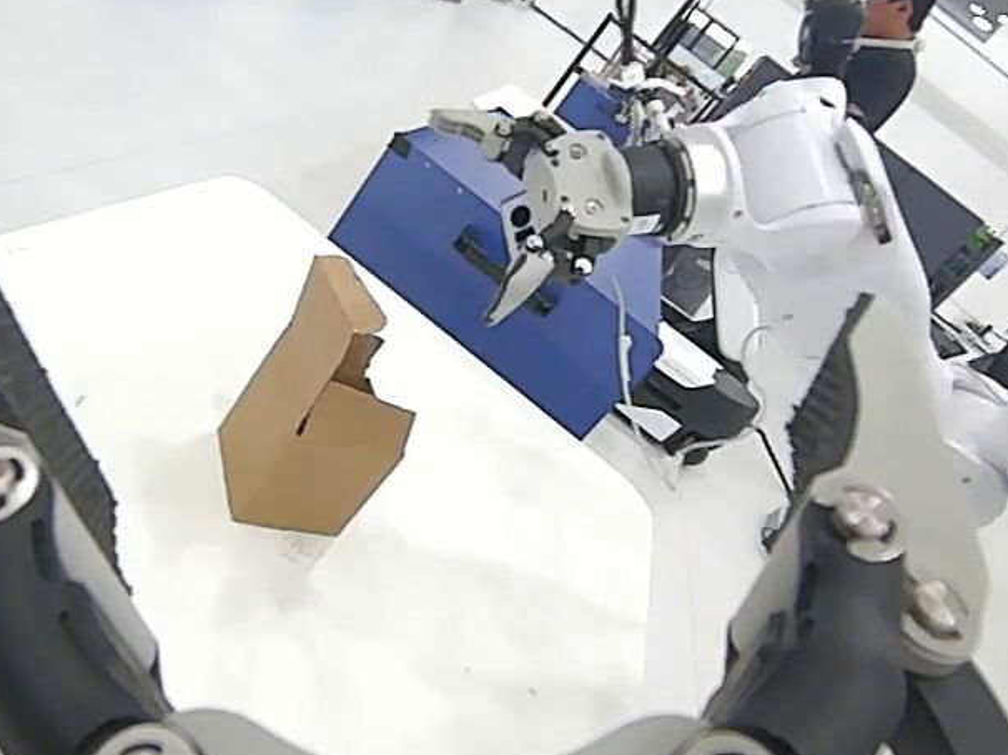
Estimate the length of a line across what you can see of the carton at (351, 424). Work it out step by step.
Actual size ~ 11.0 cm
Opposite edges: (255, 371), (403, 453)
Size in the image = sqrt((403 - 255)**2 + (453 - 371)**2) = 169 px
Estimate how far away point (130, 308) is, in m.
0.617
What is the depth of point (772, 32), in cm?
661.5
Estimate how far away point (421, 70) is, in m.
5.038
